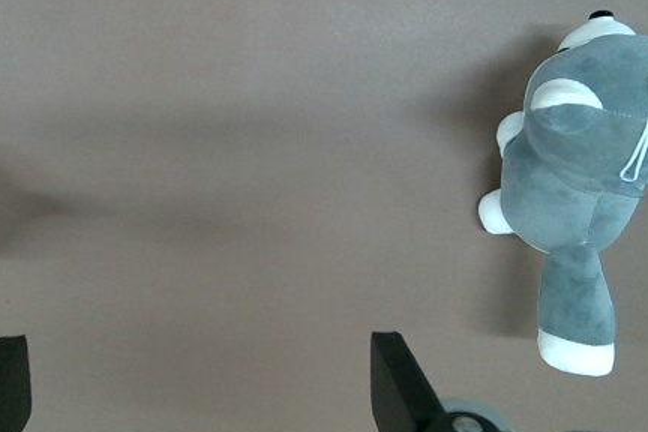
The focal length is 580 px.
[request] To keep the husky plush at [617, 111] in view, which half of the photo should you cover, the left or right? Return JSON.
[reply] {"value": "left"}
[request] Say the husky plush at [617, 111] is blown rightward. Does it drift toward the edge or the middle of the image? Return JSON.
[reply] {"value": "the edge"}
